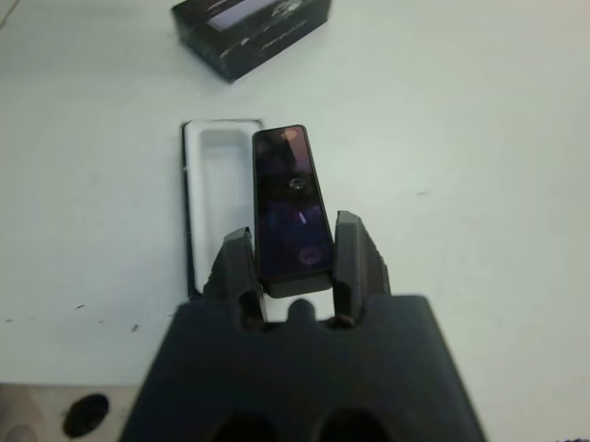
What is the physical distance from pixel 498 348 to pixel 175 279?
8.06 inches

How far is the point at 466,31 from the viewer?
274 millimetres

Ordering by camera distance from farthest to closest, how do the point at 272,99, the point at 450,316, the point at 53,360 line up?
the point at 272,99, the point at 450,316, the point at 53,360

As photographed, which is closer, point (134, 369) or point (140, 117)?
point (134, 369)

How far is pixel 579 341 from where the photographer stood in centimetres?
17.9

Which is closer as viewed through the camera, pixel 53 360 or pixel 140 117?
pixel 53 360

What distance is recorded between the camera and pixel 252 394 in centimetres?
4.5

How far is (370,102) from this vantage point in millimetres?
227

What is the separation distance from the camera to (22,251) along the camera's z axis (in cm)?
16.1

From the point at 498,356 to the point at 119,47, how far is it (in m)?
0.335

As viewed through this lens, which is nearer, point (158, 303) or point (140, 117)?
point (158, 303)

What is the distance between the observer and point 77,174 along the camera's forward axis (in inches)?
7.09

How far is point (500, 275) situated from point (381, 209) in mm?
95

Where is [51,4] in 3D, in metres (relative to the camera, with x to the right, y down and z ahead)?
(-0.186, -0.166, 0.224)

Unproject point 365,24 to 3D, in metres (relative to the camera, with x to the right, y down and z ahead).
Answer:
(0.063, -0.173, 0.257)

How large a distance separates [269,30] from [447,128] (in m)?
0.154

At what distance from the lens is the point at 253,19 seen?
0.208 meters

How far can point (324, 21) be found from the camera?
248 mm

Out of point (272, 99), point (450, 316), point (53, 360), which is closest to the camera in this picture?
point (53, 360)

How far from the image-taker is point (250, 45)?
0.206m

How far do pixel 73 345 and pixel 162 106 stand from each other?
0.508 feet

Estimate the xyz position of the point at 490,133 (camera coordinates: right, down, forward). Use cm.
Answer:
(16.1, -7.3, 23.3)

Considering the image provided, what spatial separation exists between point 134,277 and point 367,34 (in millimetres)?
263
